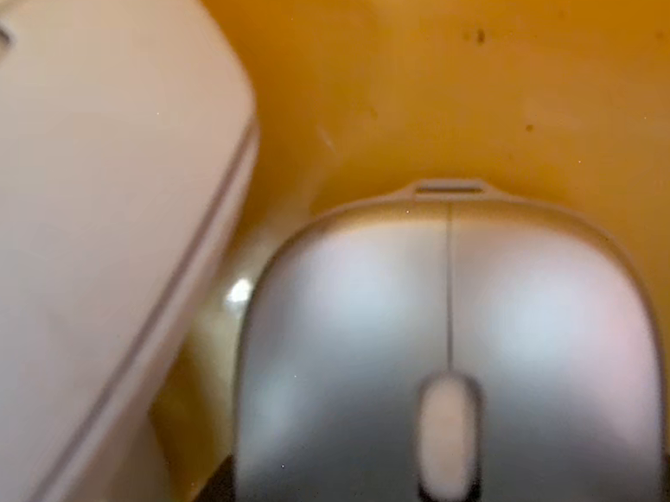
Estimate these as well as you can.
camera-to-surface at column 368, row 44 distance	3 inches
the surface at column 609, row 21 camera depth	3 inches
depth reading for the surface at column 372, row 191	3 inches
